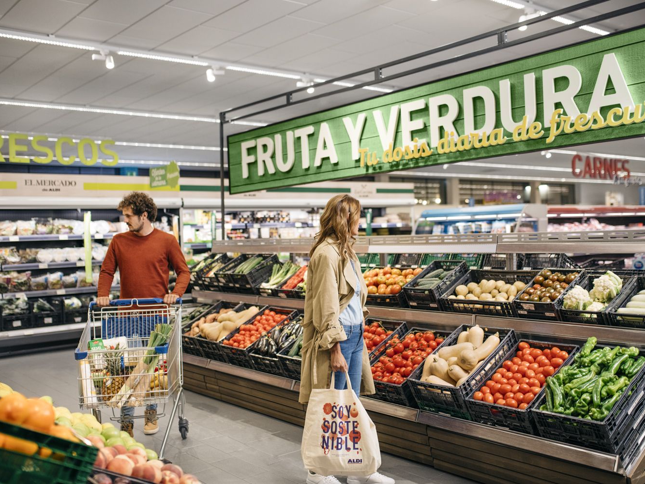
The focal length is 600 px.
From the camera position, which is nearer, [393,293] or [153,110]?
[393,293]

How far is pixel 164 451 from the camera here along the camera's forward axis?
4356 mm

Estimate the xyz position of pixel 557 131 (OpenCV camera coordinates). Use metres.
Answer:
(1.54, -0.72, 3.90)

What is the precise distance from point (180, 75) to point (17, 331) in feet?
13.9

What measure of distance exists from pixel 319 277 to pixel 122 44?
516 cm

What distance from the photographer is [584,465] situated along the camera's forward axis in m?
3.02

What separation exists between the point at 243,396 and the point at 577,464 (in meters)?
3.14

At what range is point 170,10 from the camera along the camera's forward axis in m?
6.14

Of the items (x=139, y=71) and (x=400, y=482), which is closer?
(x=400, y=482)

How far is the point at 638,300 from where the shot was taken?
3.48 meters

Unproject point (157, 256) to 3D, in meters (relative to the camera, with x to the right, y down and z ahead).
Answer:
(-1.28, 0.11, 4.66)

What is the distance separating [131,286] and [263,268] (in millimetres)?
1886

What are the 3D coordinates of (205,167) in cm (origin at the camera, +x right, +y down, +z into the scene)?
(-384, -244, 1968)

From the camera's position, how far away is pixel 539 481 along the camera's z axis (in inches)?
128

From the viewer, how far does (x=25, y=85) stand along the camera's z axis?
8927 mm

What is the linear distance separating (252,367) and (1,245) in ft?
18.2

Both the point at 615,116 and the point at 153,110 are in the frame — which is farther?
the point at 153,110

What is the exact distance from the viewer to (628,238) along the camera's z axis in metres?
3.61

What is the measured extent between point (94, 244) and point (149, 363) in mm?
6132

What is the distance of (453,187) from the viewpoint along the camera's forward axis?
23.2 meters

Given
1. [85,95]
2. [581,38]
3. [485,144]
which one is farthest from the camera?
[85,95]

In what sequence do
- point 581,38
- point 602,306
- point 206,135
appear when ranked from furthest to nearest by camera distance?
point 206,135 > point 581,38 > point 602,306

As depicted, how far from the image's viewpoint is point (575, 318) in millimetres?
3564
